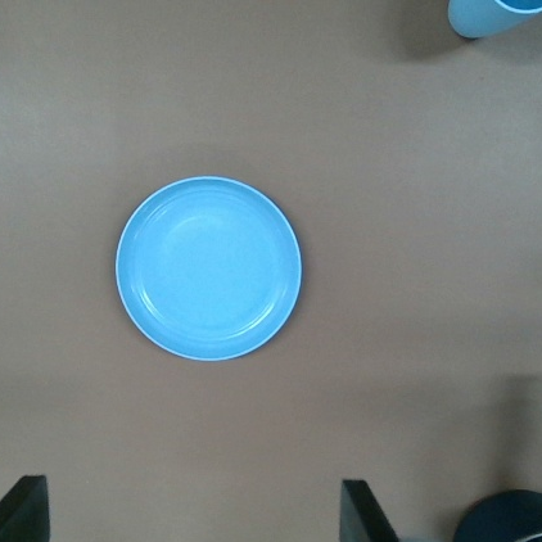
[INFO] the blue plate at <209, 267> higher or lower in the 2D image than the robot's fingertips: higher
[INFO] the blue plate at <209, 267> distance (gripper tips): 15.8 in
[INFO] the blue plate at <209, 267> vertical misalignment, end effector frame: 2.4 in up
